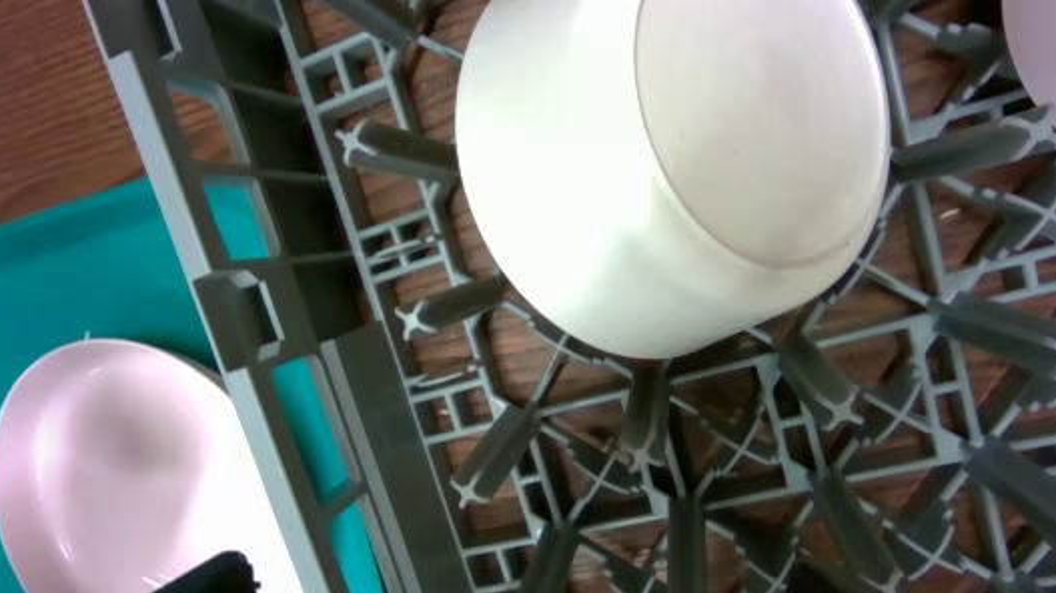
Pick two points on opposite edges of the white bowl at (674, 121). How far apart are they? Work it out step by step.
Physical size: about 10.3 cm
Opposite edges: (463, 179), (884, 179)
Size in pixels = 884 - 463 = 421 px
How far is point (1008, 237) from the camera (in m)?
0.206
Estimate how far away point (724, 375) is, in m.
0.249
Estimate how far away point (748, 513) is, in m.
0.258
